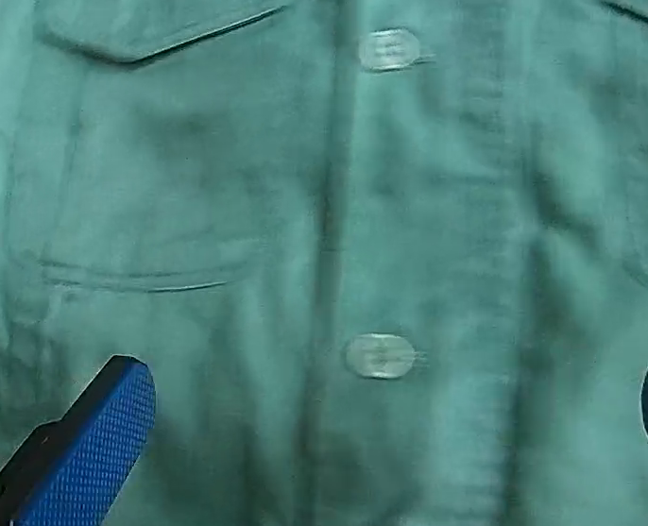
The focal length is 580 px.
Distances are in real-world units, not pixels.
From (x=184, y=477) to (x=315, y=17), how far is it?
190 millimetres

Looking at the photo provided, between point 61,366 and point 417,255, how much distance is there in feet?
0.525

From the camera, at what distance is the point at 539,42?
0.199 metres

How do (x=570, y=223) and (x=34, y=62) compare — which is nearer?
(x=570, y=223)

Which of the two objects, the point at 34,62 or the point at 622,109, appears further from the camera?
the point at 34,62

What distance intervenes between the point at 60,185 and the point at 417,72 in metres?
0.169

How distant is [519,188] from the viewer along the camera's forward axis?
0.647 feet

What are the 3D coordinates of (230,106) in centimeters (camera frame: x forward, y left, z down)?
(23.1, 4.0, -6.3)

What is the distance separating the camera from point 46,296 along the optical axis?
0.797 feet

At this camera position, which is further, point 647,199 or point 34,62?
point 34,62

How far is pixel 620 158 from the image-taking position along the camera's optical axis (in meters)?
0.189

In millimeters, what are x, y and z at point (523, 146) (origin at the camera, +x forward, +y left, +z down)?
(198, -72, -42)

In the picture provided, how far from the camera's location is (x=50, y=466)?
0.284 feet

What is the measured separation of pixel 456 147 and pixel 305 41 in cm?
7.6

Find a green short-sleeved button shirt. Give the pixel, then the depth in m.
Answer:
[459,140], 0.204 m

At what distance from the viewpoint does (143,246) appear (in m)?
0.233

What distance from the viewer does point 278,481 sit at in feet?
0.649

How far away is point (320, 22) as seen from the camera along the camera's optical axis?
221 mm
